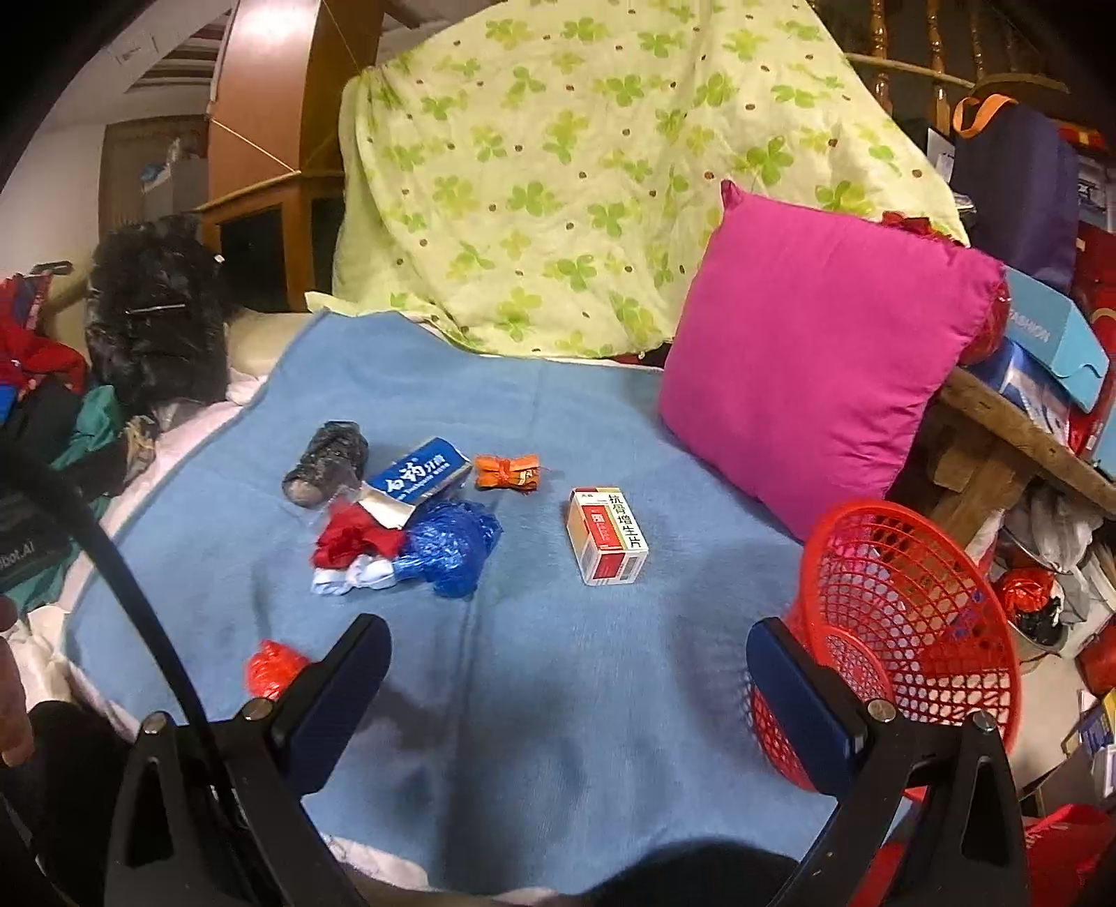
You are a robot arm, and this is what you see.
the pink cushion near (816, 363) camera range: 33.9 cm
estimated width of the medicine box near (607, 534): 6.6 cm
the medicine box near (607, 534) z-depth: 38.3 cm
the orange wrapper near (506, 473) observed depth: 47.5 cm
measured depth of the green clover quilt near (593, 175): 83.3 cm
